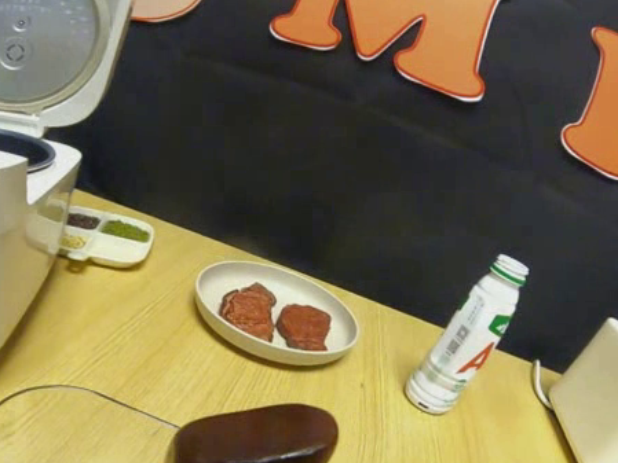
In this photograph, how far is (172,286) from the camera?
53.7 centimetres

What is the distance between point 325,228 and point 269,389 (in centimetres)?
44.5

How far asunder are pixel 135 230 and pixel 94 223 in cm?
6.6

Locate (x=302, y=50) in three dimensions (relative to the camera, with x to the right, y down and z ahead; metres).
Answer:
(0.004, -0.354, 0.708)

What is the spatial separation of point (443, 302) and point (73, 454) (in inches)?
27.04

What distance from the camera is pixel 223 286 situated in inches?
22.26

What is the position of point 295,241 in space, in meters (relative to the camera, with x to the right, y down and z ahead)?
(-0.025, 0.020, 0.813)

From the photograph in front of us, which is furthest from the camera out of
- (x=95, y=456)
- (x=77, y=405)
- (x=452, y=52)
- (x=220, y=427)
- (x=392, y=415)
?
(x=452, y=52)

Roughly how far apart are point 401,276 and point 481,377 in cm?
27.5

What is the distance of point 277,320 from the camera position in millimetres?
522

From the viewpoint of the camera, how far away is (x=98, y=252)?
1.749 ft

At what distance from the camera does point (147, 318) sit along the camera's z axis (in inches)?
17.46

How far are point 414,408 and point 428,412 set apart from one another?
17 mm

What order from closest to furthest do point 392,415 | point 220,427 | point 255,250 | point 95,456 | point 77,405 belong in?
point 220,427 → point 95,456 → point 77,405 → point 392,415 → point 255,250

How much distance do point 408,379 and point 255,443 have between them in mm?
434

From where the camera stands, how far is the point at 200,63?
73.9cm

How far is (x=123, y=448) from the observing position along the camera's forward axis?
251 mm

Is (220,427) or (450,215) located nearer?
(220,427)

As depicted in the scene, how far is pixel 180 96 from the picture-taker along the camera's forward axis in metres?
0.765

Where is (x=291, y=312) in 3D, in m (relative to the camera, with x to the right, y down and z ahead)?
(-0.021, 0.114, 0.544)

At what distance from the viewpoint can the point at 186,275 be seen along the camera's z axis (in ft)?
1.917

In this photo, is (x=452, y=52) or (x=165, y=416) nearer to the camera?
(x=165, y=416)

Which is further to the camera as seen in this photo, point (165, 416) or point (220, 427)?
point (165, 416)
